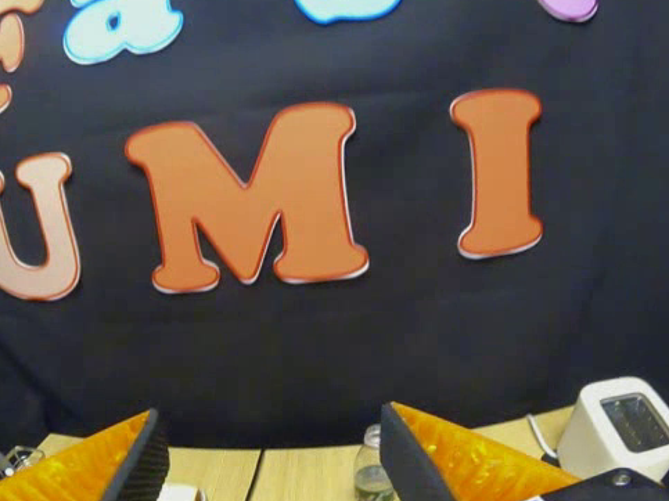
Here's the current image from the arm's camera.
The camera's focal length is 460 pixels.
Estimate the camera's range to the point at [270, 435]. about 77.6cm
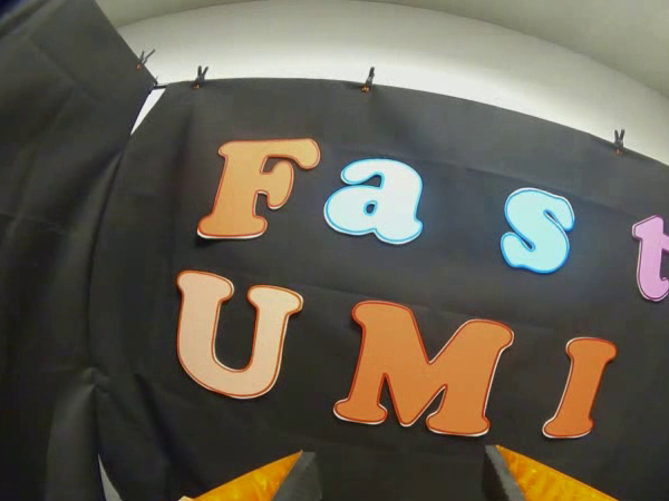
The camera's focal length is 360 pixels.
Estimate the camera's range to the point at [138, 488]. about 73.7cm
